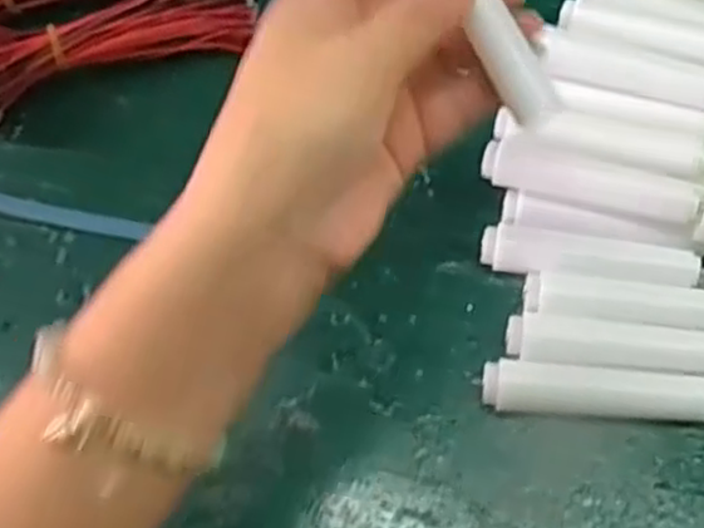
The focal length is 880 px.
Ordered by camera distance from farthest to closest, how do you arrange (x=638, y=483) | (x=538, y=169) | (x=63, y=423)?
(x=538, y=169) > (x=638, y=483) > (x=63, y=423)

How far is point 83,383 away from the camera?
25.2 cm

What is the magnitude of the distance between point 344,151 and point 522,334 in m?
0.123

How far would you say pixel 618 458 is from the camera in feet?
1.090

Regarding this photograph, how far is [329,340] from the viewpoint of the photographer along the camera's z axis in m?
0.368

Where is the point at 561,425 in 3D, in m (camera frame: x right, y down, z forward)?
(0.083, 0.063, 0.340)

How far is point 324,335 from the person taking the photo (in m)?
0.368

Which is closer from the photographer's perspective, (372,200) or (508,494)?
(372,200)

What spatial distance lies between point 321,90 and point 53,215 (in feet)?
0.676

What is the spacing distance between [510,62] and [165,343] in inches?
5.39

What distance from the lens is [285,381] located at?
0.362 m

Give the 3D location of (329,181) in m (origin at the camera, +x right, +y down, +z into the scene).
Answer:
(-0.006, -0.024, 0.257)

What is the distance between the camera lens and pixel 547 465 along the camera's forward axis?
0.335 m

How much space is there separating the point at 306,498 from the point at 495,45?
0.182m

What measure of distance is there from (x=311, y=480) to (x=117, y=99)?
0.683ft

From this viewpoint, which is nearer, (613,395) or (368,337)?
(613,395)

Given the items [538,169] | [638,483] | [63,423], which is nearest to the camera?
[63,423]

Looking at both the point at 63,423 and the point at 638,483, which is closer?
the point at 63,423

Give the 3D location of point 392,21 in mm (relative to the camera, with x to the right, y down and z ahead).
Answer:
(12, -72, 259)

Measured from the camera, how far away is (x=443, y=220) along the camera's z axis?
387 millimetres

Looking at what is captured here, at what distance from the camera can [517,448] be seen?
33.9 centimetres

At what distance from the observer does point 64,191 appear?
0.421 m

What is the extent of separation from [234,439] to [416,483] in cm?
7.3
